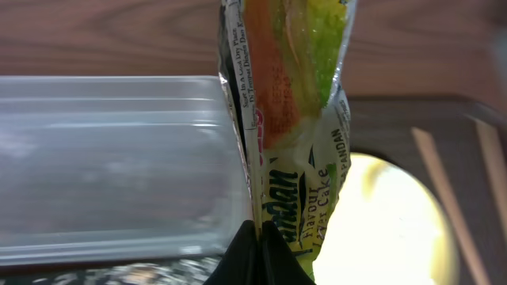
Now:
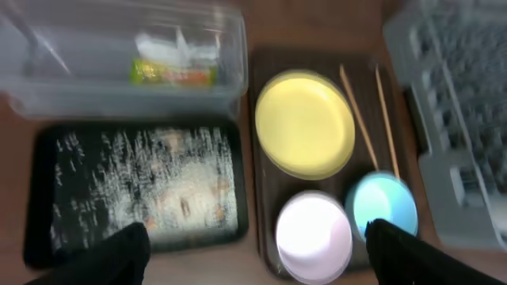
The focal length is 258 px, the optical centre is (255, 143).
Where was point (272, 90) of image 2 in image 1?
hidden
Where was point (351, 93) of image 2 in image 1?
[438, 173]
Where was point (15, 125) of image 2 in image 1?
out of view
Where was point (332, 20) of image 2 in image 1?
[401, 47]
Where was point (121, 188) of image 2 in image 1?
out of view
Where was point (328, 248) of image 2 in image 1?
out of view
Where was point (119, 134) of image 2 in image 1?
[61, 274]
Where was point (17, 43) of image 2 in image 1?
out of view
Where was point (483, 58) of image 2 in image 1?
out of view
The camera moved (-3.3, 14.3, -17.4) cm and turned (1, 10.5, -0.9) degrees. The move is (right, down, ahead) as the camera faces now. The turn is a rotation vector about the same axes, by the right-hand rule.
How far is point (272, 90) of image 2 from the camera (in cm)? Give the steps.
In image 1: hidden, so can't triangulate
Estimated depth ≈ 45.1 cm
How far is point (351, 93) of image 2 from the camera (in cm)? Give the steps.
In image 1: (438, 173)
Lens distortion: small
With the camera's turn undone = (438, 173) rotated by (-1, -10.5, 0.9) degrees = (374, 177)
Disparity in y = 177 − 93 = 84 px
Pixels from centre = 177 − 143 = 34 px
Depth = (focal length × move down − pixels from centre × move ahead) / disparity = (258 × 14.3 − 34 × (-17.4)) / 84 = (3689.4 − (-591.6)) / 84 = 4281 / 84 = 51.0 cm
